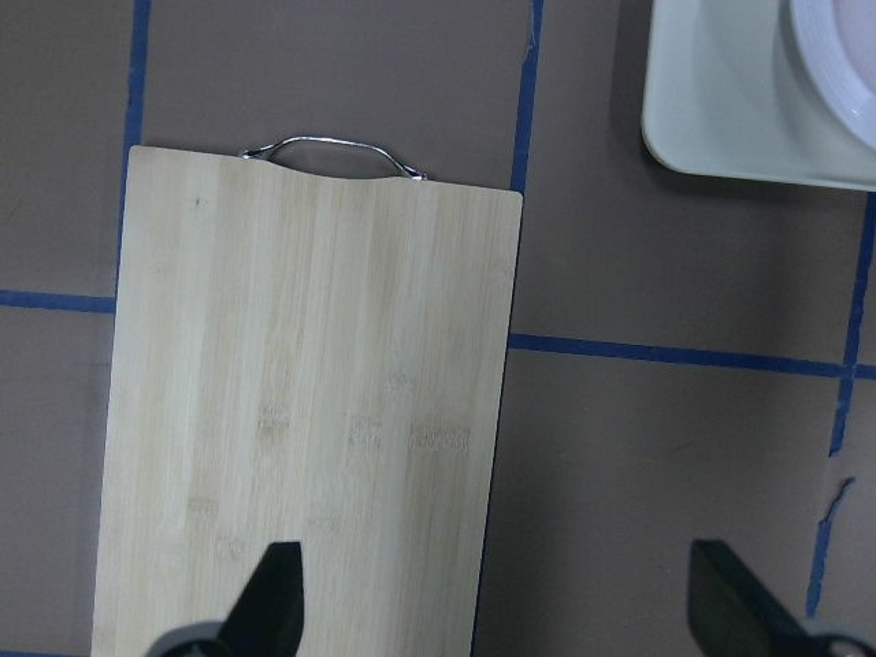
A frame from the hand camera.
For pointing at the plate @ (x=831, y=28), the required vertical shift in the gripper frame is up.
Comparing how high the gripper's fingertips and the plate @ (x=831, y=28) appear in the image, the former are lower.
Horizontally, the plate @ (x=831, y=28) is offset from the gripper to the right.
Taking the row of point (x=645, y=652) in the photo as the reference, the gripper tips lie above it.
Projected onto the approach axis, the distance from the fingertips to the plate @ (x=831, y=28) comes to 0.272 m.
